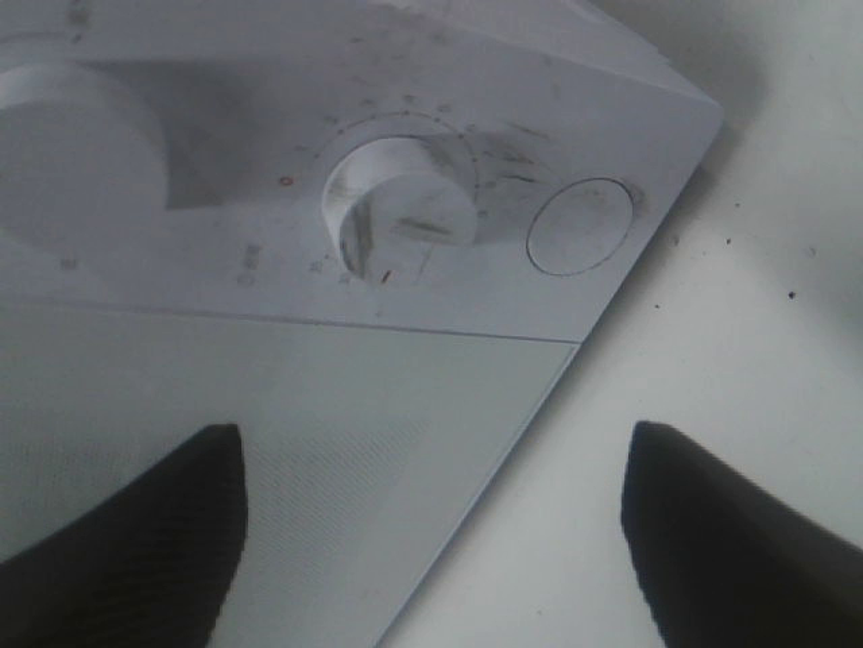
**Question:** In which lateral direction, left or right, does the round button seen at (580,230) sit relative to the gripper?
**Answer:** Confirmed: right.

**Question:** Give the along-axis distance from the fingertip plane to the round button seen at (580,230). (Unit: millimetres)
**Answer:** 98 millimetres from the fingertips.

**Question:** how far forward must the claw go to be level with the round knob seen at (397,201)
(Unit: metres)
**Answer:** Roughly 0.057 metres.

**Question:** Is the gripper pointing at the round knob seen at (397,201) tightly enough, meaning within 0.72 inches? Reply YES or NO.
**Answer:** NO

